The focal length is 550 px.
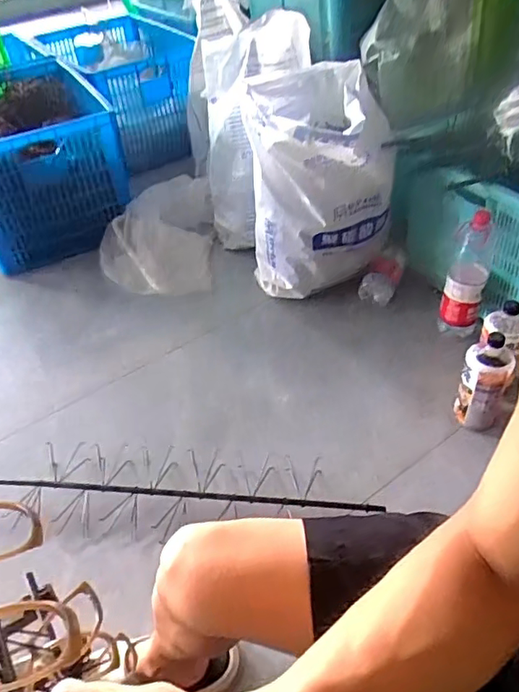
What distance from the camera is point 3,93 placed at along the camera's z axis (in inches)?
76.88

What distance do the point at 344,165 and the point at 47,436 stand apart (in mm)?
793

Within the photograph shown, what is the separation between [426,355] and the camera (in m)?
1.26

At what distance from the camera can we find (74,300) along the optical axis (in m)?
1.36

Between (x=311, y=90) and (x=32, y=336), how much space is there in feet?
2.80

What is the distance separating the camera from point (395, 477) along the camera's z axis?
96.9cm

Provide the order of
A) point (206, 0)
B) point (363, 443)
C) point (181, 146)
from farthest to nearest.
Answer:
point (181, 146) > point (206, 0) > point (363, 443)

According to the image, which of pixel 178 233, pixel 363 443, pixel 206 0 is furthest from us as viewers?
pixel 206 0

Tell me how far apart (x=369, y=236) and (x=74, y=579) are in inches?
36.07

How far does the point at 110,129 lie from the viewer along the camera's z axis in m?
1.54

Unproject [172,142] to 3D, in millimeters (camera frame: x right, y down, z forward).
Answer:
(-316, -737, 1980)

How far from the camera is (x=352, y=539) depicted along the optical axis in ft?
1.50

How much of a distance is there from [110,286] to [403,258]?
73.7cm

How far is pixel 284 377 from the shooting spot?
1.24 meters

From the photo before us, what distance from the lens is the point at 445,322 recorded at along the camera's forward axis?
1221 mm

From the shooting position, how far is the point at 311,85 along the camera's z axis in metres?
1.21

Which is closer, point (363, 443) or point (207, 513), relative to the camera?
point (207, 513)

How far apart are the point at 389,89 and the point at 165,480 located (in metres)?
1.10

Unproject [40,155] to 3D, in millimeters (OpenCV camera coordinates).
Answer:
(-563, -491, 1407)

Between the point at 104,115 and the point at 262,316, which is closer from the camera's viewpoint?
the point at 262,316

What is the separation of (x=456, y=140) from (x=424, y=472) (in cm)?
74.4

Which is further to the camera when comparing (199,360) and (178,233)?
(178,233)

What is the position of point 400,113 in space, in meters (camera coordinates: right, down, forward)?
(0.347, -0.574, 1.349)
